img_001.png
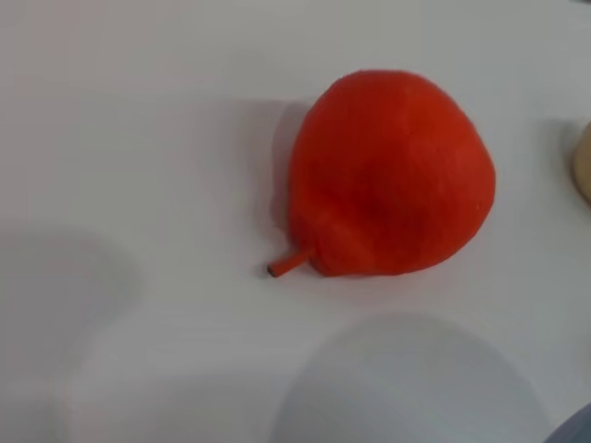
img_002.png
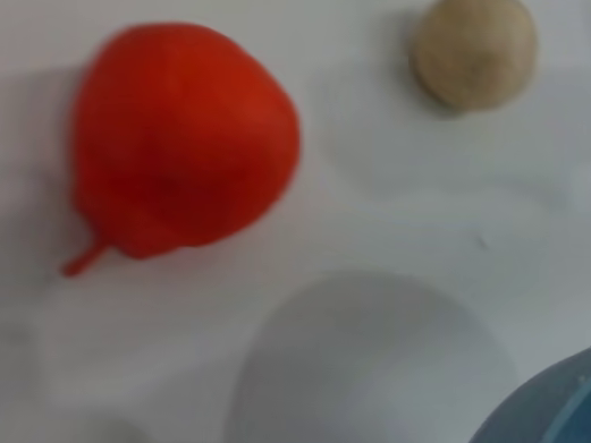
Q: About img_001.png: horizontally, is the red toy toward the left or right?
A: right
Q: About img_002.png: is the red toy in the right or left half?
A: left
